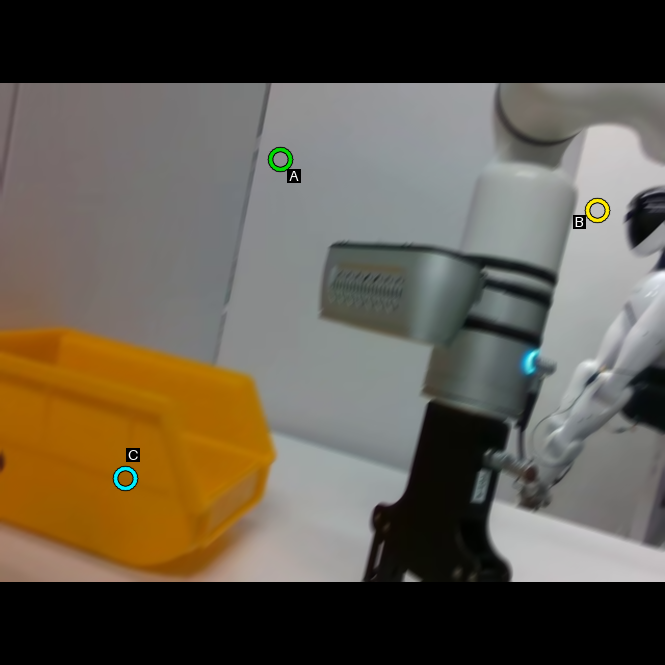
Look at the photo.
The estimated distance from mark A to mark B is 181.8 cm.
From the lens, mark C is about 41.0 cm away.
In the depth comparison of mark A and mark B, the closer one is mark A.
